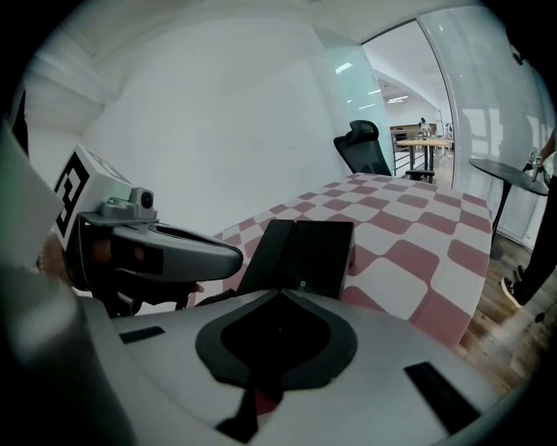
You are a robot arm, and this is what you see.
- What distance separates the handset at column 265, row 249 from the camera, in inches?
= 6.7
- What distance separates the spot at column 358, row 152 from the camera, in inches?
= 33.5
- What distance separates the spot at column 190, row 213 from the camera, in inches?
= 35.4
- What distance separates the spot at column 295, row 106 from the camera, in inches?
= 35.3
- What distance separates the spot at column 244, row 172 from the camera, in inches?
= 37.6
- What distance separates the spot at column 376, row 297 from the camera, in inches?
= 5.3
